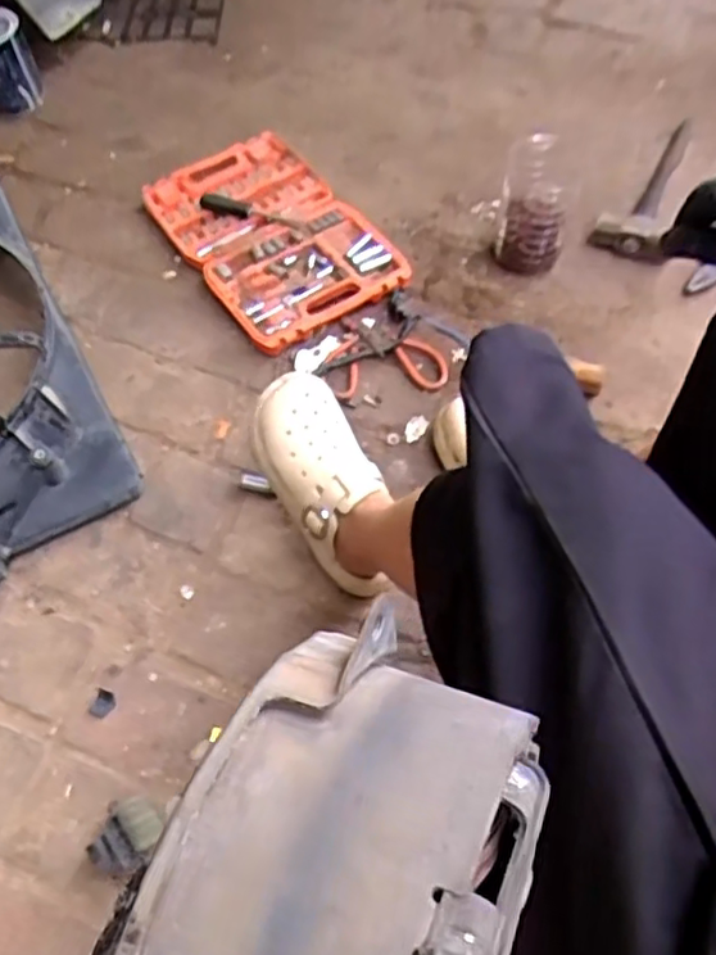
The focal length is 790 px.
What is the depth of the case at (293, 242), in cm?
116.0
